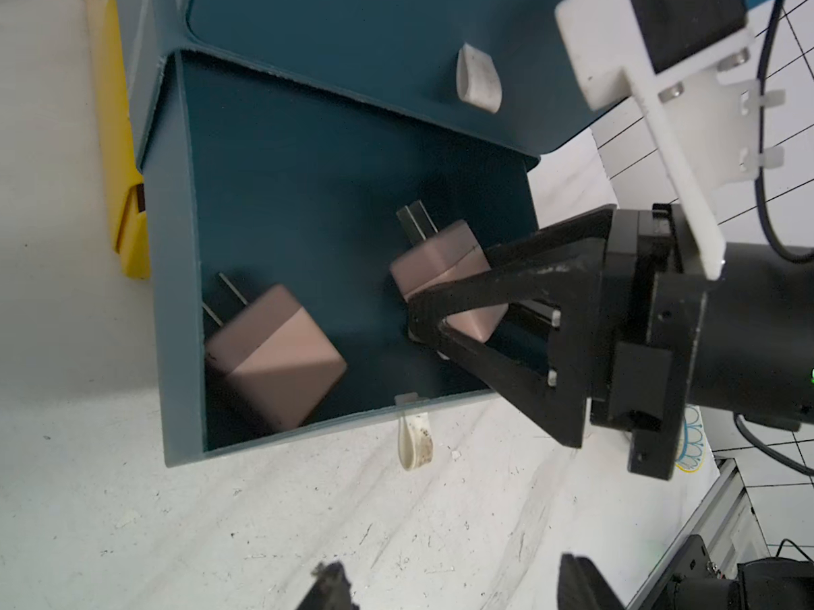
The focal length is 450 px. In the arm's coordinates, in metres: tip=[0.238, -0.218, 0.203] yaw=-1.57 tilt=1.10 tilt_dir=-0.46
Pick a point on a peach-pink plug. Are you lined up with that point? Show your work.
Peach-pink plug: at (432, 261)
Going straight down, the gripper lands at: (191, 565)
Error right in the picture ~ 0.034 m
Error up in the picture ~ 0.110 m
Picture right, in the arm's axes = (cos(yaw), sin(yaw)) = (cos(-1.57), sin(-1.57)) = (0.001, -1.000)
Picture up, in the arm's axes = (-sin(yaw), cos(yaw)) = (1.000, 0.001)
Move = error right * picture right + error up * picture up = 0.034 * (0.001, -1.000) + 0.110 * (1.000, 0.001) = (0.110, -0.034) m
Target = tip + move = (0.238, -0.218) + (0.110, -0.034) = (0.348, -0.252) m
Distance to move = sqrt(0.110**2 + (-0.034)**2) = 0.115 m
Lined up (within 0.02 m)? 0.115 >= 0.02, so no
